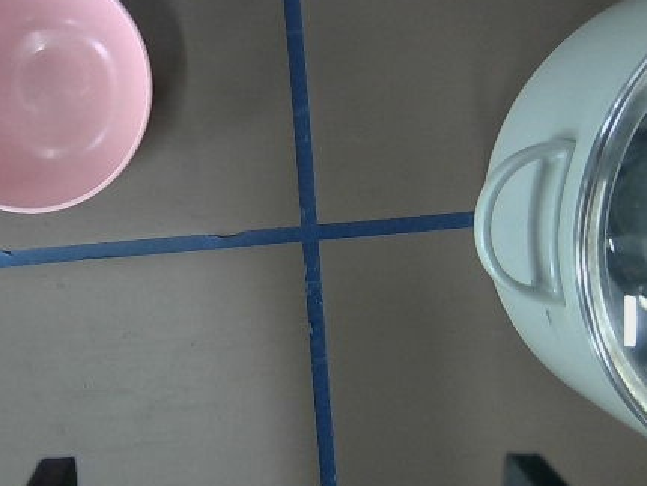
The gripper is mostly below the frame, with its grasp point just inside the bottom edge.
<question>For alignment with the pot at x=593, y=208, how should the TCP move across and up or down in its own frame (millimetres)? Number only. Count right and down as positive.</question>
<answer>[137, -50]</answer>
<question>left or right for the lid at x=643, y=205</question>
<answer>right</answer>
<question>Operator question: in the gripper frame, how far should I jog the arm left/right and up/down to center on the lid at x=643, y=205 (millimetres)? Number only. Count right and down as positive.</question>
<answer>[211, -43]</answer>
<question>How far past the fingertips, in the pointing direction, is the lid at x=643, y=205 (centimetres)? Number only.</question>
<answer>22.2</answer>
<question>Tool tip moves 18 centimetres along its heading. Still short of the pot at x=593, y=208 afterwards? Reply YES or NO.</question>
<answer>NO</answer>
